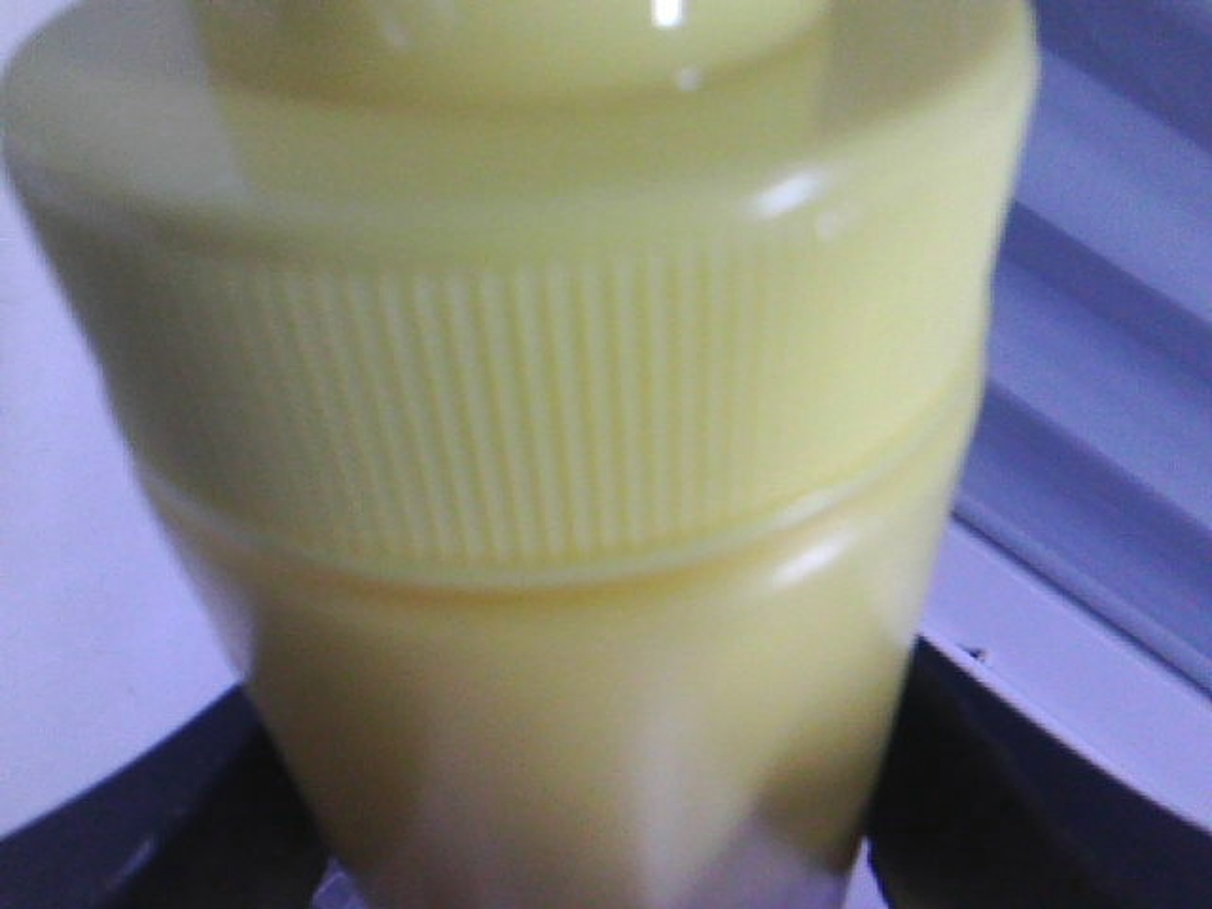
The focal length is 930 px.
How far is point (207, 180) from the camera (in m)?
0.06
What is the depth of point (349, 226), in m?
0.06
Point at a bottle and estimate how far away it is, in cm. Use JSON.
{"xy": [536, 336], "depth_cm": 5.7}
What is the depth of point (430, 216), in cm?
6.0
